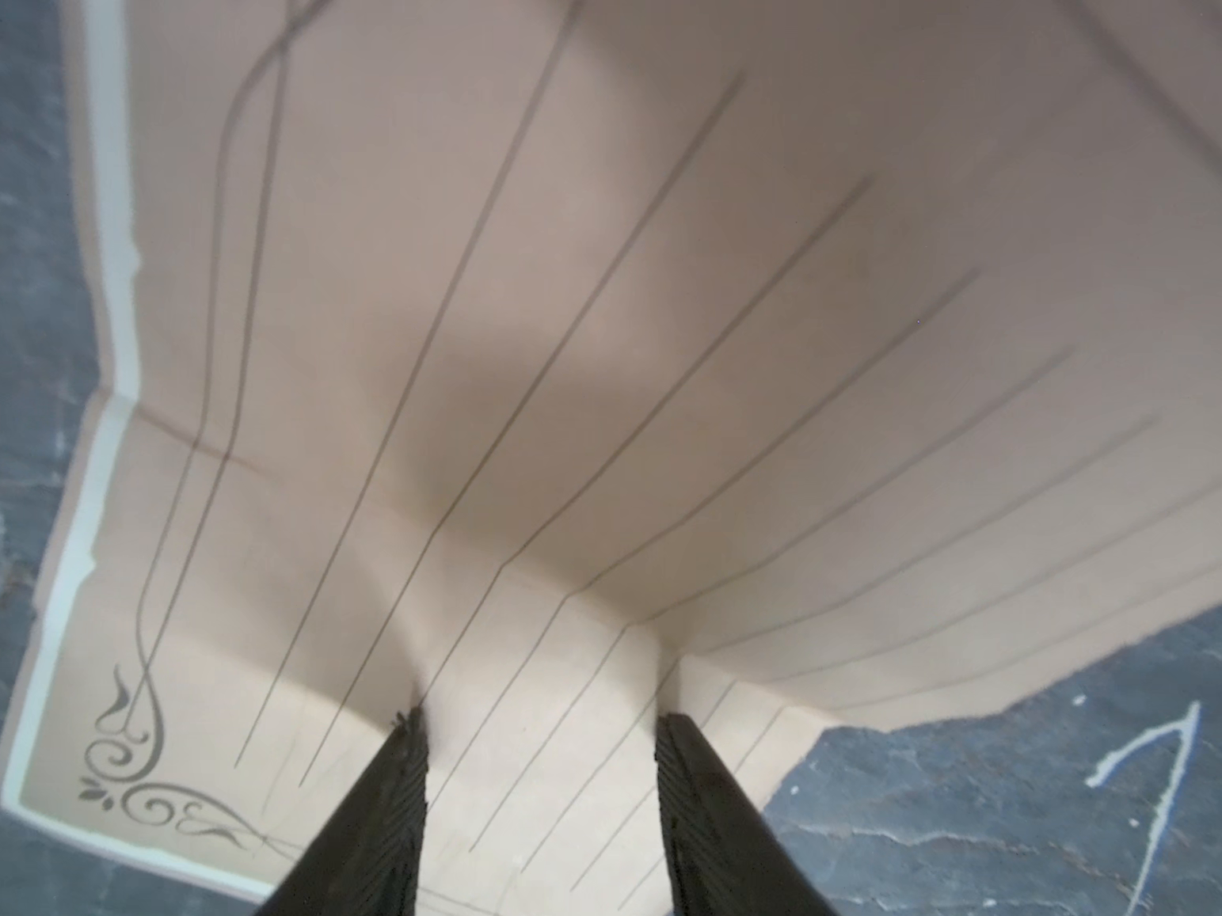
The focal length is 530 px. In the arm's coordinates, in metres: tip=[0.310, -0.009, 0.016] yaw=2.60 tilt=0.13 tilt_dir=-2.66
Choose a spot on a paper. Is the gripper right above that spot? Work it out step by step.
Paper: pixel (473, 308)
Where the gripper would land: (541, 741)
Offset right in the picture ≈ -0.008 m
Offset up in the picture ≈ 0.073 m
Picture right, in the arm's axes = (cos(yaw), sin(yaw)) = (cos(2.60), sin(2.60)) = (-0.857, 0.516)
Picture up, in the arm's axes = (-sin(yaw), cos(yaw)) = (-0.516, -0.857)
Move = offset right × picture right + offset up × picture up = -0.008 × (-0.857, 0.516) + 0.073 × (-0.516, -0.857) = (-0.031, -0.067) m
Goal = tip + move = (0.310, -0.009) + (-0.031, -0.067) = (0.279, -0.076) m
Length of the move = √((-0.031)² + (-0.067)²) = 0.074 m
Lined up (within 0.02 m)? 0.074 ≥ 0.02, so no
